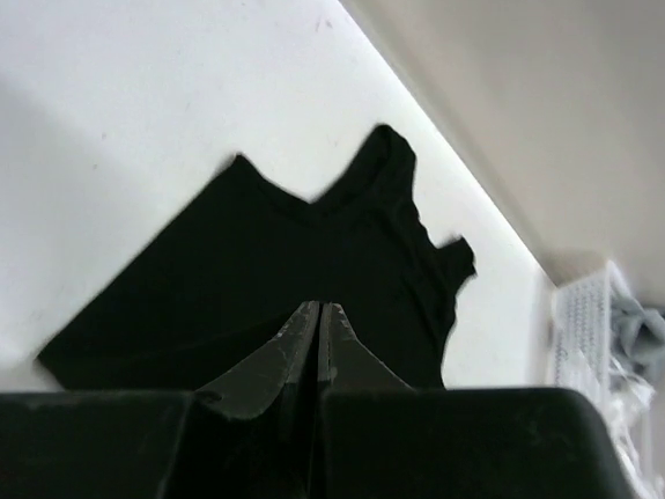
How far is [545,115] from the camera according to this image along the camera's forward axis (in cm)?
61.2

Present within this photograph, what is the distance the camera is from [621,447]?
0.768 meters

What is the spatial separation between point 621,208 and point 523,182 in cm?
15.5

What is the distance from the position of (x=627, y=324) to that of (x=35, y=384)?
0.899m

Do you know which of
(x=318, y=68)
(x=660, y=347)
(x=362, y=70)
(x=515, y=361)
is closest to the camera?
(x=318, y=68)

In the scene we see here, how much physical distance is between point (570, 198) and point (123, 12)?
0.663 metres

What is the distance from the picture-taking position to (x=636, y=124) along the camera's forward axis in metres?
0.580

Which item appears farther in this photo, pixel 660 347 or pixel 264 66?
pixel 660 347

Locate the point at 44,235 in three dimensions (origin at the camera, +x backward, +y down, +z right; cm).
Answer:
(-28.1, -0.9, -18.1)

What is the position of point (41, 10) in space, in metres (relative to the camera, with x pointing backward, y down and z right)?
(-0.305, -0.160, -0.195)

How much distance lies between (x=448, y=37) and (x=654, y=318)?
63.7cm

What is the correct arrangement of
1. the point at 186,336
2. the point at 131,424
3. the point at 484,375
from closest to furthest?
1. the point at 131,424
2. the point at 186,336
3. the point at 484,375

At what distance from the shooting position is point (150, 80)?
351 millimetres

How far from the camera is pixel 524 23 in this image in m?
0.526

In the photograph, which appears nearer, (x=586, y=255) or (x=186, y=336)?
(x=186, y=336)

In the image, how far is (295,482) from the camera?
70 millimetres

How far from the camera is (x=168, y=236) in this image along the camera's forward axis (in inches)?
13.28

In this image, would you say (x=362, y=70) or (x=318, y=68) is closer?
(x=318, y=68)

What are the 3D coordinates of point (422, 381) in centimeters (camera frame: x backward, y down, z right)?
(-50.4, 14.9, 10.2)

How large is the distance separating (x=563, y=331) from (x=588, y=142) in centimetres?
33.3

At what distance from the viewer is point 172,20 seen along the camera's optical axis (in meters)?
0.375

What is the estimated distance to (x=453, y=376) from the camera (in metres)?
0.565

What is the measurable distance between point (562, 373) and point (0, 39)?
0.819 meters
